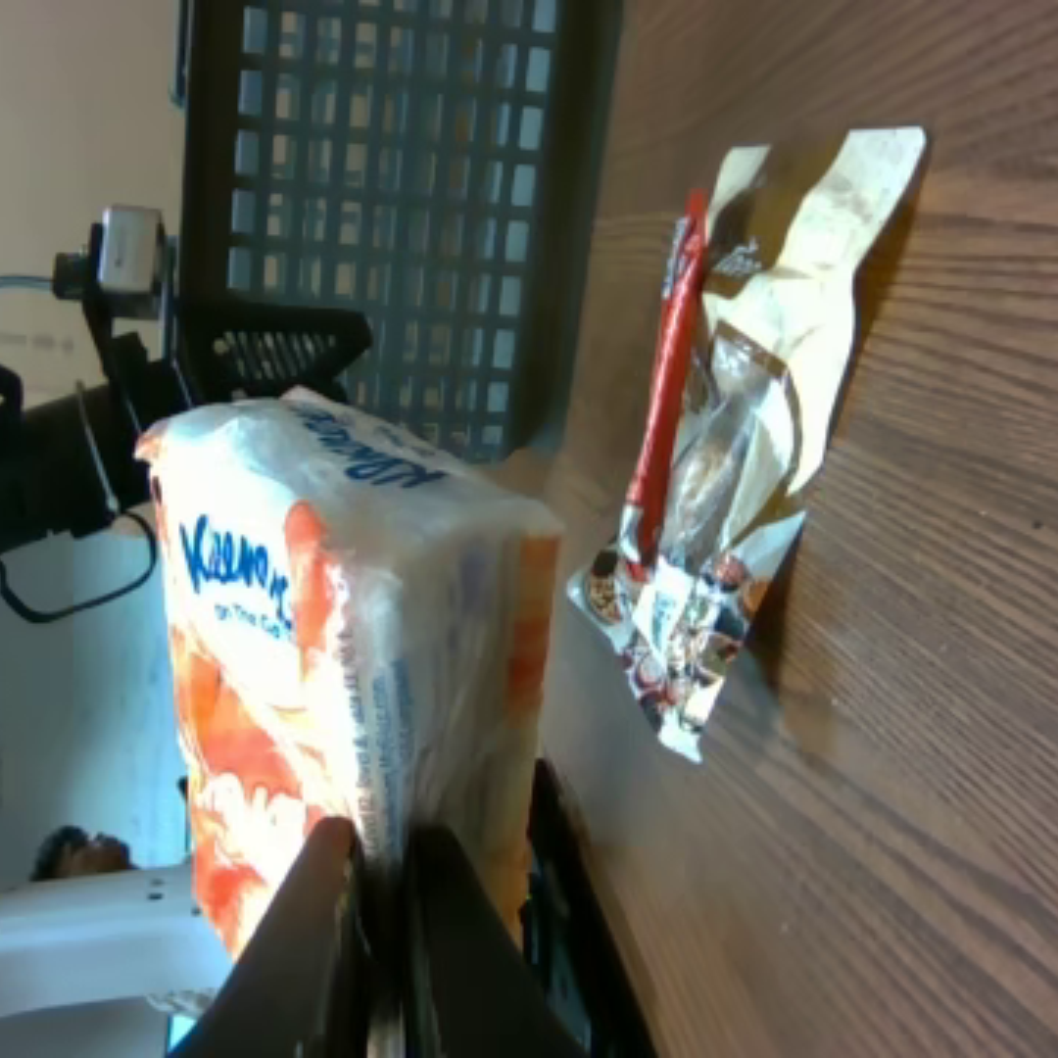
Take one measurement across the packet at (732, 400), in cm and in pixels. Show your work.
Actual size ≈ 21.7 cm
Endpoints: (636, 698), (815, 144)
Size in the image = √((815 − 636)² + (698 − 144)²) = 582 px
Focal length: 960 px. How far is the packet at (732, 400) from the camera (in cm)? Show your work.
Depth = focal length × actual size / size in the image = 960 × 21.7 / 582 = 35.8 cm
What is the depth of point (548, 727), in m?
0.647
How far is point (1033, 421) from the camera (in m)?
0.224
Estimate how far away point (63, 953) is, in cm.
50.2
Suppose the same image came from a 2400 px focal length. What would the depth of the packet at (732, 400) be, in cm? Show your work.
Depth = focal length × actual size / size in the image = 2400 × 21.7 / 582 = 89.5 cm
